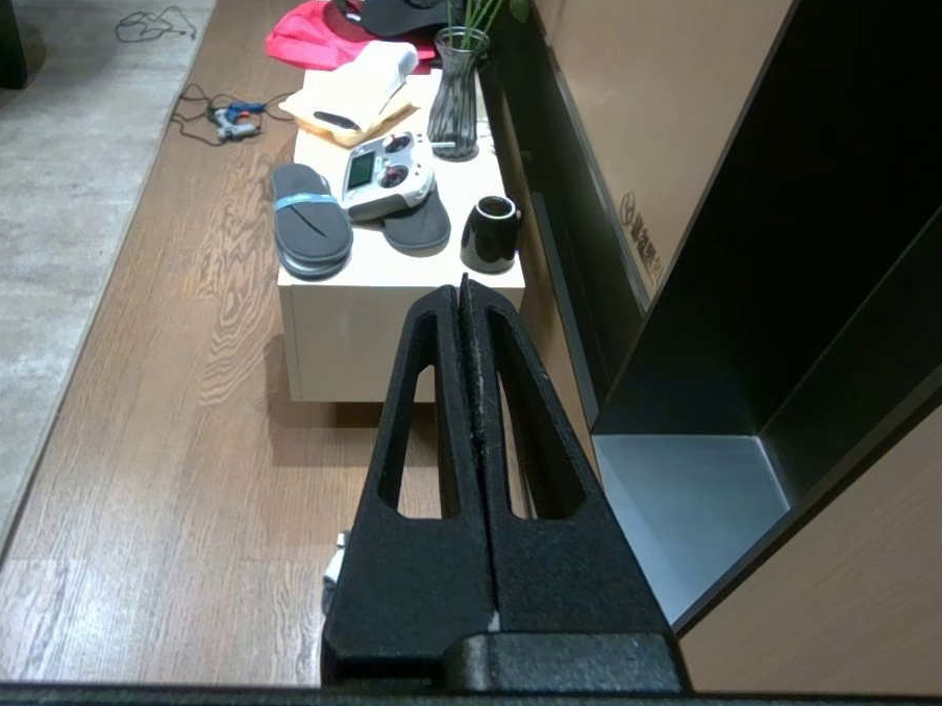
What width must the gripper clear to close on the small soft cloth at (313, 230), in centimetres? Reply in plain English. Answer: Measured across, the small soft cloth at (313, 230) comes to 11.4 cm.
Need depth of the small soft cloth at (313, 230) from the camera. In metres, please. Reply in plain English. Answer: Along the camera's viewing axis, the small soft cloth at (313, 230) is 1.038 m out.
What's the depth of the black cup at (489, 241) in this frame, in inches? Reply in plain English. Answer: In camera coordinates, the black cup at (489, 241) has a depth of 40.5 in.
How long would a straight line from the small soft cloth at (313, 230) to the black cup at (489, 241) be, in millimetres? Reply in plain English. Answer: The segment joining the small soft cloth at (313, 230) and the black cup at (489, 241) has a length of 271 mm.
